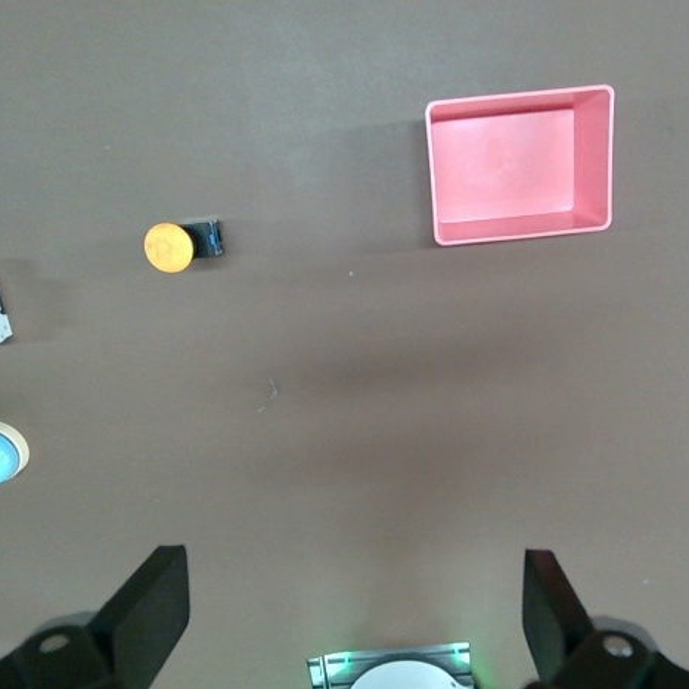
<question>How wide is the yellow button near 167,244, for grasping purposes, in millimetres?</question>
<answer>I'd say 39 mm.</answer>
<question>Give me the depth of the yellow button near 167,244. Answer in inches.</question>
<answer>That's 17.6 in.</answer>
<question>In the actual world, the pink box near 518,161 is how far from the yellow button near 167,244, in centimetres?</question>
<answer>I'd say 30.8 cm.</answer>
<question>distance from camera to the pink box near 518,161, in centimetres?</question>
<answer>51.0 cm or so.</answer>
